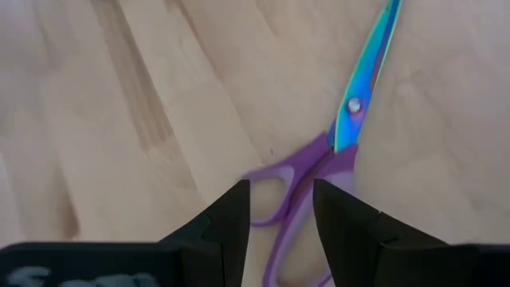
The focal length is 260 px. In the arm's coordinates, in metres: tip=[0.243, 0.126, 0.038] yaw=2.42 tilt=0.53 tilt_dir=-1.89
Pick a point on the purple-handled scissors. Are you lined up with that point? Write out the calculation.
Purple-handled scissors: at (319, 172)
Going straight down, the gripper lands at: (292, 185)
Offset right in the image: about 0.016 m
Offset up in the image: about 0.009 m
Image right, in the arm's axes = (cos(yaw), sin(yaw)) = (cos(2.42), sin(2.42)) = (-0.751, 0.661)
Image up, in the arm's axes = (-sin(yaw), cos(yaw)) = (-0.661, -0.751)
Move = offset right * image right + offset up * image up = 0.016 * (-0.751, 0.661) + 0.009 * (-0.661, -0.751) = (-0.018, 0.004) m
New position = tip + move = (0.243, 0.126) + (-0.018, 0.004) = (0.225, 0.130) m
Length of the move = sqrt((-0.018)^2 + 0.004^2) = 0.018 m
Lined up (within 0.02 m)? 0.018 < 0.02, so yes
